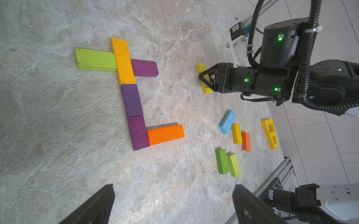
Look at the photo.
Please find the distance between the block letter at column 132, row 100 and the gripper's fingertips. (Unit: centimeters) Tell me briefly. About 18.0 cm straight-line.
